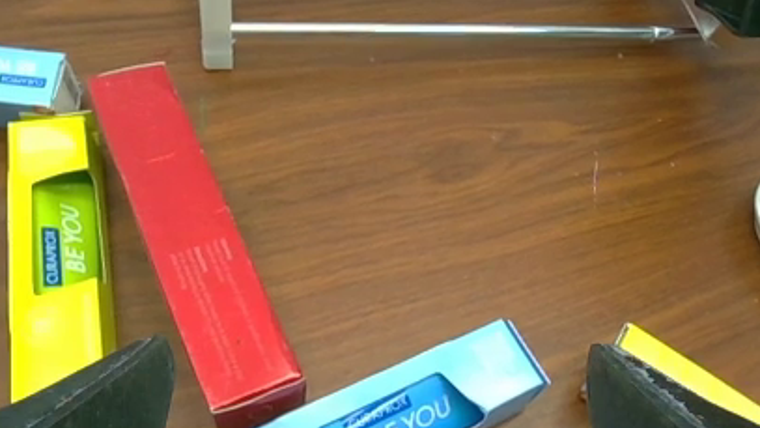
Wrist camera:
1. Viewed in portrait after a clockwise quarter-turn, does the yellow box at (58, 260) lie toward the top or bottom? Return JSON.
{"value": "top"}
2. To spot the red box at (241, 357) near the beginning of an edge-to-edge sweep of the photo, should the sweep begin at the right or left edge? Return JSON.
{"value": "left"}
